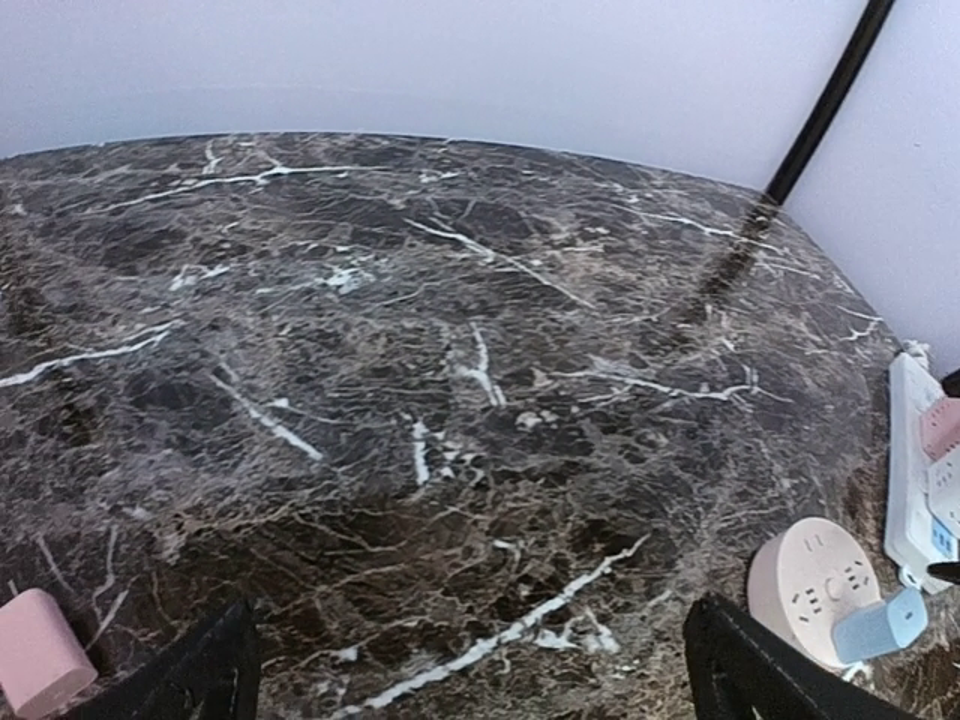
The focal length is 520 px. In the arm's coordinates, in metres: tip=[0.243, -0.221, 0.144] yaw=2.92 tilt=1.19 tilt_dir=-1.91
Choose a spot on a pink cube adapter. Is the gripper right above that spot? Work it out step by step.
Pink cube adapter: pixel (62, 660)
Where the gripper would land: (395, 697)
Gap right in the picture ≈ -0.141 m
Gap up in the picture ≈ -0.016 m (measured parallel to the ground, though from here the point appears above the landing spot)
Picture right, in the arm's axes = (cos(yaw), sin(yaw)) = (cos(2.92), sin(2.92)) = (-0.976, 0.220)
Picture up, in the arm's axes = (-sin(yaw), cos(yaw)) = (-0.220, -0.976)
Move = gap right * picture right + gap up * picture up = -0.141 * (-0.976, 0.220) + (-0.016) * (-0.220, -0.976) = (0.141, -0.015) m
Target = tip + move = (0.243, -0.221) + (0.141, -0.015) = (0.384, -0.236) m
Length of the move = sqrt(0.141^2 + (-0.015)^2) = 0.142 m
Lined up (within 0.02 m)? 0.142 >= 0.02, so no
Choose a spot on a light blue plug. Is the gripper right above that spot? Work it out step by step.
Light blue plug: pixel (881, 629)
Where the gripper would land: (395, 697)
Gap right in the picture ≈ 0.240 m
Gap up in the picture ≈ -0.002 m
Picture right, in the arm's axes = (cos(yaw), sin(yaw)) = (cos(2.92), sin(2.92)) = (-0.976, 0.220)
Picture up, in the arm's axes = (-sin(yaw), cos(yaw)) = (-0.220, -0.976)
Move = gap right * picture right + gap up * picture up = 0.240 * (-0.976, 0.220) + (-0.002) * (-0.220, -0.976) = (-0.234, 0.055) m
Target = tip + move = (0.243, -0.221) + (-0.234, 0.055) = (0.009, -0.166) m
Length of the move = sqrt((-0.234)^2 + 0.055^2) = 0.240 m
Lined up (within 0.02 m)? 0.240 >= 0.02, so no
